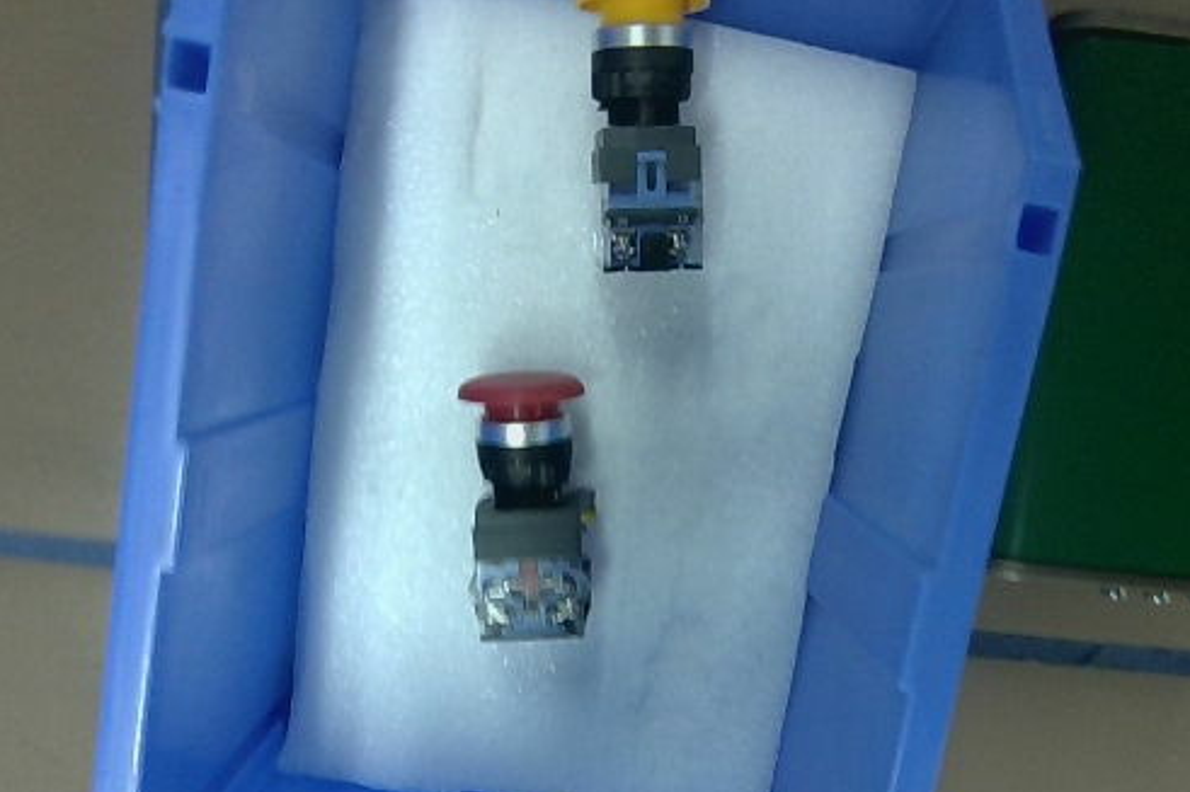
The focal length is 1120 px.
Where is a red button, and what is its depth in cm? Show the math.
Location: (510, 393)
Endpoints: (459, 396), (578, 396)
Span in the image = 578 - 459 = 119 px
Actual span ~ 3.5 cm
Distance = focal length * actual span / span in the image = 1120 * 3.5 / 119 = 32.9 cm
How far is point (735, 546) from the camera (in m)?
0.372
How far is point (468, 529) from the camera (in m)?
0.367
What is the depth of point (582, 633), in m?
0.347
